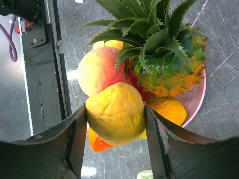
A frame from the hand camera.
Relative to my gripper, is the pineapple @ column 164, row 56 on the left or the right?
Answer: right
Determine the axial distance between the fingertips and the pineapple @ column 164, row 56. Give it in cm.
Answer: roughly 3.8 cm
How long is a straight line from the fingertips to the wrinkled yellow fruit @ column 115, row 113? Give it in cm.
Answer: roughly 2.6 cm
